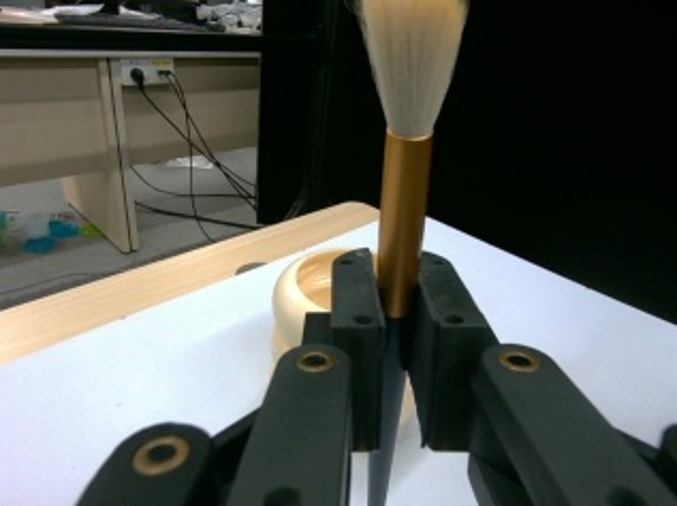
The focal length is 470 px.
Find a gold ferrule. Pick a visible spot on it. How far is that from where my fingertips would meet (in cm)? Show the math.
Where the fingertips would meet: pixel (389, 287), depth ≈ 11.4 cm
Gold ferrule: pixel (408, 152), depth ≈ 8.3 cm
Ahead = object depth - fingertip depth = 8.3 - 11.4 = -3.1 cm
Right of the fingertips ≈ 0.1 cm
Down from the fingertips ≈ -2.6 cm
Straight-line distance = √(ahead² + right² + down²) = √((-3.1)² + 0.1² + (-2.6)²) = 4.0 cm
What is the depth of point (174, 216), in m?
1.970
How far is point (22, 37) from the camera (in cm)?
83.9
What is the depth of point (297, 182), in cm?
155.9
